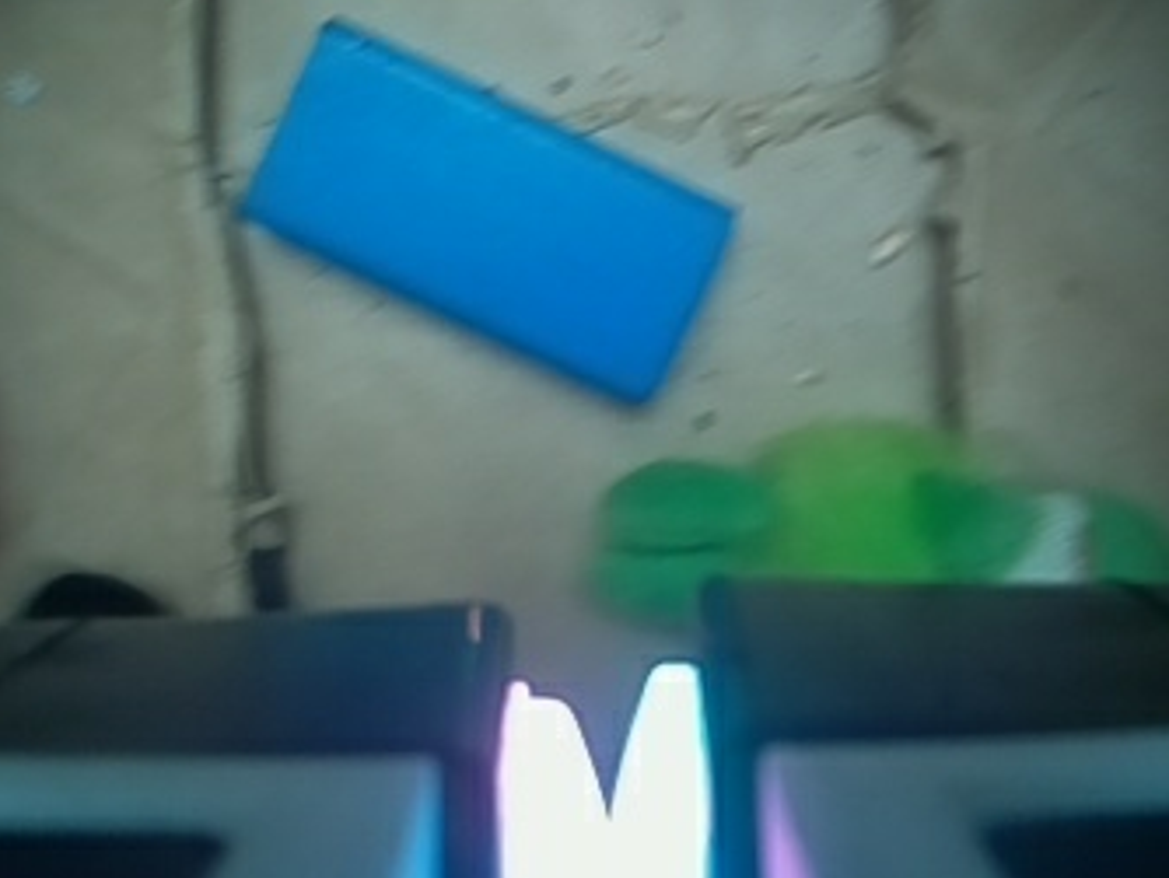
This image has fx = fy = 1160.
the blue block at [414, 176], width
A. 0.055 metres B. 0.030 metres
B
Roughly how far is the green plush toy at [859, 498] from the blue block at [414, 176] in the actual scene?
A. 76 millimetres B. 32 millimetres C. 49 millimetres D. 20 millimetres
A
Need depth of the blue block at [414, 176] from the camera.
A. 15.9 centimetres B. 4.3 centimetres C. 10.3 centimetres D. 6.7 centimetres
A
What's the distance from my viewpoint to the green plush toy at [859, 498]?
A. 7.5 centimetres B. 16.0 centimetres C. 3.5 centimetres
B
